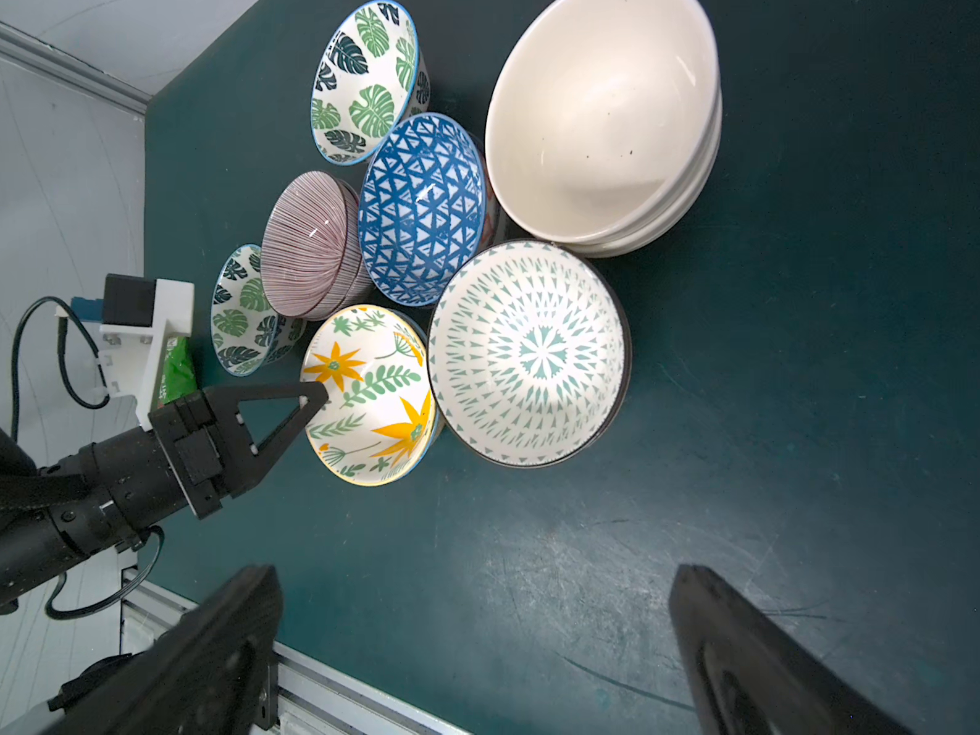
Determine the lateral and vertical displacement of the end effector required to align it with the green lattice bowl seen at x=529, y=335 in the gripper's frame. right by 4.4 centimeters / down by 2.4 centimeters
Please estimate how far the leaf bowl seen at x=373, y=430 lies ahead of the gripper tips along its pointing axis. 21.1 centimeters
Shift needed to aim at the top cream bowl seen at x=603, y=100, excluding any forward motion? right by 8.2 centimeters / up by 10.5 centimeters
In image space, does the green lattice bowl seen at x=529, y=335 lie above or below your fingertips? above
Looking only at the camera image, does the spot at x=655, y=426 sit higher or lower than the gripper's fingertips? higher
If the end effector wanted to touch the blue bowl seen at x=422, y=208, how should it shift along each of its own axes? left by 3.3 centimeters / up by 3.9 centimeters / forward by 28.3 centimeters
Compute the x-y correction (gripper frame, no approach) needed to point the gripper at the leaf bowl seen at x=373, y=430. left by 7.2 centimeters / down by 10.9 centimeters
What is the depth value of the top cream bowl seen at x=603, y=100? 24.6 centimeters
